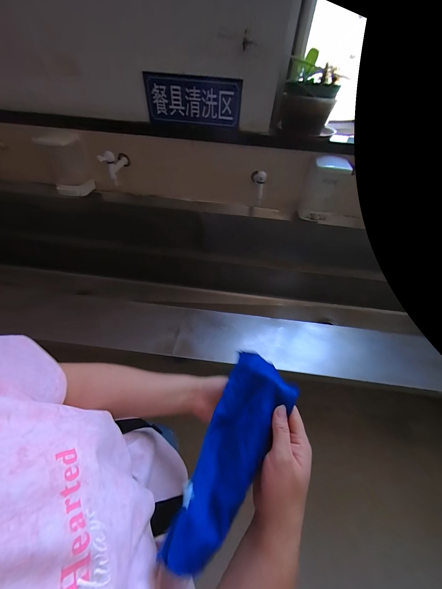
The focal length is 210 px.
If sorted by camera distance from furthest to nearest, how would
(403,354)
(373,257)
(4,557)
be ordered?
1. (373,257)
2. (403,354)
3. (4,557)

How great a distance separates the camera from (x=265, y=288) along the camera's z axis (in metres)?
1.046

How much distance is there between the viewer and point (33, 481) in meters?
0.150

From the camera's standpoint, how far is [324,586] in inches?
32.57

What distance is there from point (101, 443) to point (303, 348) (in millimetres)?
619

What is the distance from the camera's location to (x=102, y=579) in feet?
0.487

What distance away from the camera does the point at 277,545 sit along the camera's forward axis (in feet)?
0.686

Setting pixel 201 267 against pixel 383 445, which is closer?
pixel 201 267

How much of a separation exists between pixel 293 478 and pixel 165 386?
0.771 ft

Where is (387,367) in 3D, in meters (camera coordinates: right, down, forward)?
(0.495, 0.218, 0.622)

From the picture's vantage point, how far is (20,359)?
0.266 meters

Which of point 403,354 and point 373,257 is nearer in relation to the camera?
point 403,354

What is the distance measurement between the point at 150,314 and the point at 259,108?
72.2 cm

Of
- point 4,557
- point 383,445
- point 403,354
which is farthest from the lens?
point 383,445

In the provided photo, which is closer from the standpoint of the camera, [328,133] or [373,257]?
[328,133]

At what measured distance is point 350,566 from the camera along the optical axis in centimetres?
84.3

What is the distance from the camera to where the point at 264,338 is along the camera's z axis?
71.3 cm

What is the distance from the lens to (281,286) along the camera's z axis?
1.026 m

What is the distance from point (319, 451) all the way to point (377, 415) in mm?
439

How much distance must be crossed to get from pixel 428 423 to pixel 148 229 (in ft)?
5.984

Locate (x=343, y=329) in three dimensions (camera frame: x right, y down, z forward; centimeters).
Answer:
(42.7, 12.2, 73.2)

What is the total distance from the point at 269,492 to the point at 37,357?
1.116ft

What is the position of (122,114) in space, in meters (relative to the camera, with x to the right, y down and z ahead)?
(-0.340, -0.624, 0.726)
